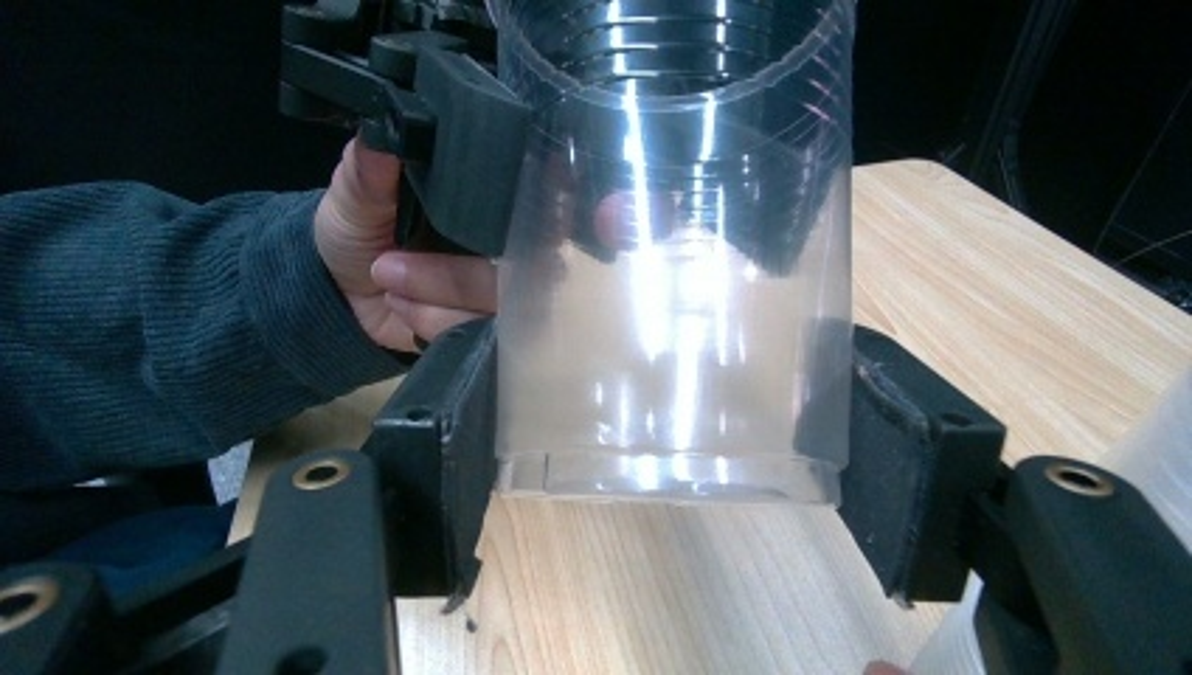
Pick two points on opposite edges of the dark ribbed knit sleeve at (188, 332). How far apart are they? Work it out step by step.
Physical size ≈ 12.4 cm
Opposite edges: (172, 197), (204, 456)
Size in pixels = √((204 − 172)² + (456 − 197)²) = 261 px
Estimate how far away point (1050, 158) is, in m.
1.274
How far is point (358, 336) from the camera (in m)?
0.252
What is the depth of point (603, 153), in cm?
7.5
